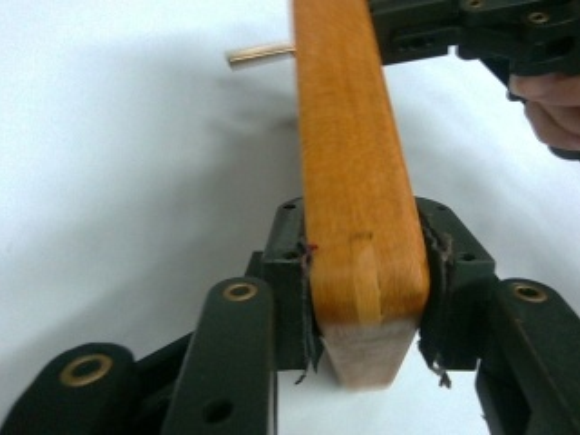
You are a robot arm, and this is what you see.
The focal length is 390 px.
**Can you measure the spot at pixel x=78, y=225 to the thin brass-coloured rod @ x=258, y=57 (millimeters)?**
Approximately 107 mm.

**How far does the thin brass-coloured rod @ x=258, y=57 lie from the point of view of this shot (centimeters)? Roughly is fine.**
Approximately 19 cm.

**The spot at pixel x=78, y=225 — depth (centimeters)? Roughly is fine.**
Approximately 16 cm.

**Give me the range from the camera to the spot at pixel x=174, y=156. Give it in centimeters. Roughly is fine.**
Approximately 20 cm.

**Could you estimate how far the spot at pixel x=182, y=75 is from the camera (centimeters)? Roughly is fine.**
Approximately 23 cm.

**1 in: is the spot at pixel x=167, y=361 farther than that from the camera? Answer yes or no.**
Yes.

